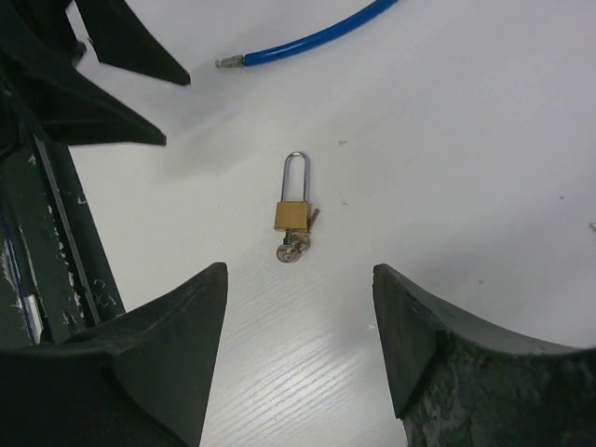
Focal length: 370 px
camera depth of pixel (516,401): 6 cm.
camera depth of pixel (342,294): 31 cm.
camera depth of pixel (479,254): 29 cm.
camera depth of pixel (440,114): 33 cm.
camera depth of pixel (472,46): 34 cm.
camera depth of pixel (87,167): 41 cm.
